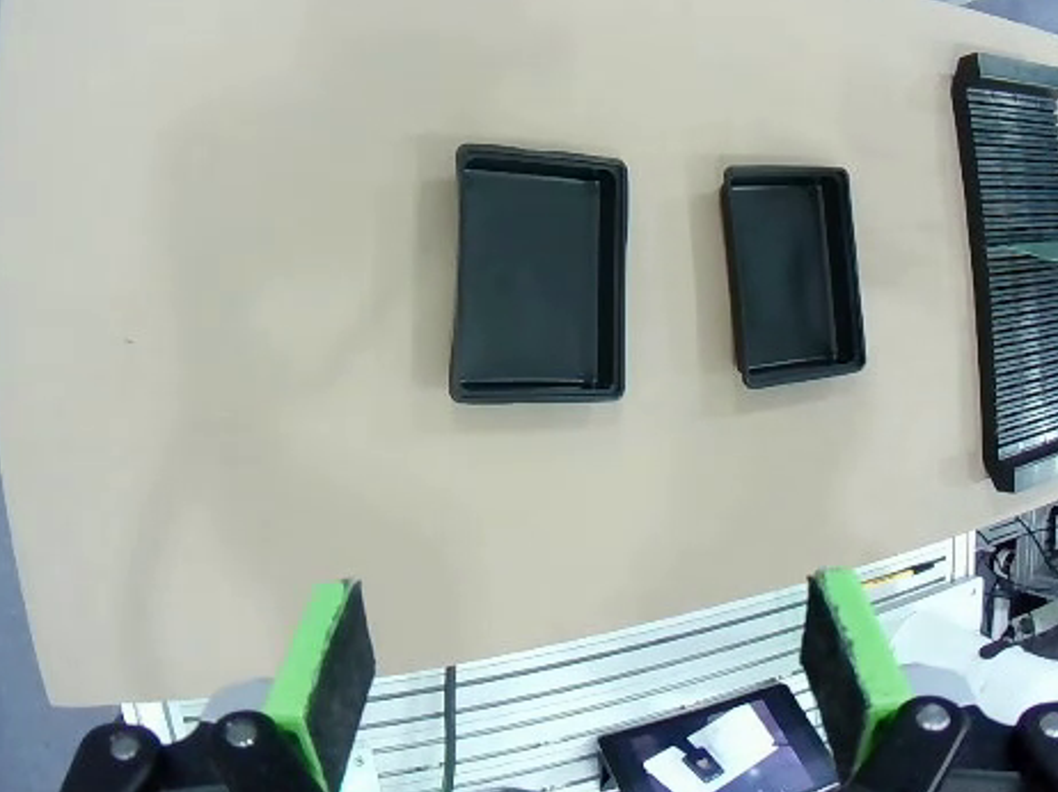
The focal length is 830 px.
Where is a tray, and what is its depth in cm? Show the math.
Location: (543, 214)
Edge pixels: (458, 273), (623, 275)
Apparent size = √((623 − 458)² + (275 − 273)²) = 165 px
Physical size ≈ 13.0 cm
Distance from the camera = focal length × physical size ÷ apparent size = 830 × 13.0 ÷ 165 = 65.4 cm
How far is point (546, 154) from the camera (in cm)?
61.7
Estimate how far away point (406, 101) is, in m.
0.600
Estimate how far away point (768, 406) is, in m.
0.732
